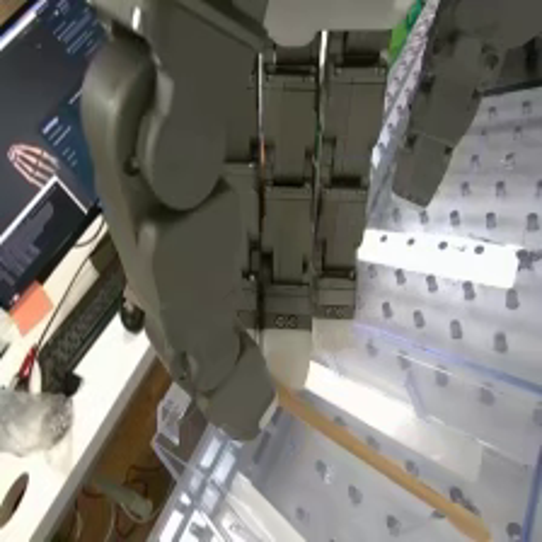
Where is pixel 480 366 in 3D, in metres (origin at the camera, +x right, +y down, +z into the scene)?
(0.118, 0.042, 0.189)

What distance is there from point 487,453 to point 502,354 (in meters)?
0.047

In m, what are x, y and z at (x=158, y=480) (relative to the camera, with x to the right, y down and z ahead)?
(-0.497, 0.681, 1.410)

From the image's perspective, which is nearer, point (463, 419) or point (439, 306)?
point (463, 419)

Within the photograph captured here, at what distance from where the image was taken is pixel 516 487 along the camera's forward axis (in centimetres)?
14.8

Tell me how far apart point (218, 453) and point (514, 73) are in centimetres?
35.0

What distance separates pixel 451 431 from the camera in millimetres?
177

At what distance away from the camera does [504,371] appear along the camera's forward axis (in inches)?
7.20

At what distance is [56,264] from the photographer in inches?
30.67

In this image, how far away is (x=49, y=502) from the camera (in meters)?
0.461

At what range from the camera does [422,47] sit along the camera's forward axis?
439 mm

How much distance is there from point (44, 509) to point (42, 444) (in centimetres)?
7.8

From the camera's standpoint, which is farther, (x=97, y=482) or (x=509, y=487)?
(x=97, y=482)

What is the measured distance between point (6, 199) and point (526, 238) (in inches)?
35.83

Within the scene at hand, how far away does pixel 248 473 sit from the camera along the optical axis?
0.797 ft

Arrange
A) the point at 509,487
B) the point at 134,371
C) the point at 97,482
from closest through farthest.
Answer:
the point at 509,487
the point at 134,371
the point at 97,482

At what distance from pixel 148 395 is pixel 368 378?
177.6cm

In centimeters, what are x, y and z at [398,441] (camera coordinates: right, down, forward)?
(7.1, 7.5, 19.0)

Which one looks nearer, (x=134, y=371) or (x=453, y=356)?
(x=453, y=356)

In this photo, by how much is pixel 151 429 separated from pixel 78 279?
0.906 m

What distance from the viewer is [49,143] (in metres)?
0.749

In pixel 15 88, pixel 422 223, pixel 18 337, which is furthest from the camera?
pixel 18 337

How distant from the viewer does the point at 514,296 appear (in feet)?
0.652
